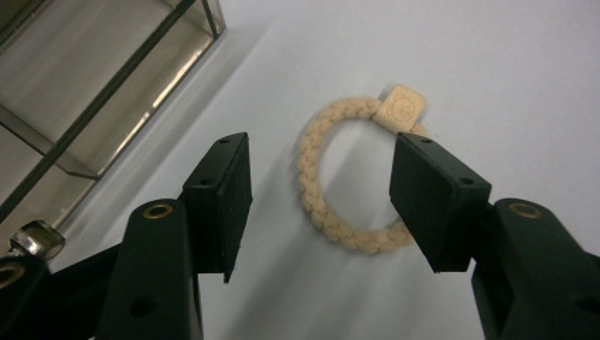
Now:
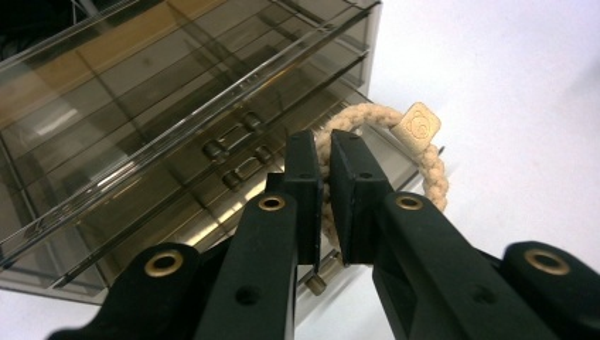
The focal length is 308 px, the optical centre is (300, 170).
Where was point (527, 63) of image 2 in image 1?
out of view
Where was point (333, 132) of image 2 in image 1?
on the gripper
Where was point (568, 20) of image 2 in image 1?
out of view
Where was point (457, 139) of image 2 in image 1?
out of view
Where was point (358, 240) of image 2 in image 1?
on the gripper
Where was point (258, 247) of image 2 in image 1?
on the gripper
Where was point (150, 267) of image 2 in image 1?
on the gripper
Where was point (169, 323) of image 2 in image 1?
on the gripper
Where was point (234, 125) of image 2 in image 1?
out of view
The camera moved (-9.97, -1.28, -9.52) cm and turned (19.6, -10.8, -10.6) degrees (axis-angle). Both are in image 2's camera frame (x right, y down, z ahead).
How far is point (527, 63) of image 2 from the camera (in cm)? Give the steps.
Same point in image 1: out of view, so can't triangulate
Depth ≈ 28.7 cm
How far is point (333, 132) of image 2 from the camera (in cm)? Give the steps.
Same point in image 1: it moves with the camera, so can't triangulate
Depth ≈ 10.7 cm
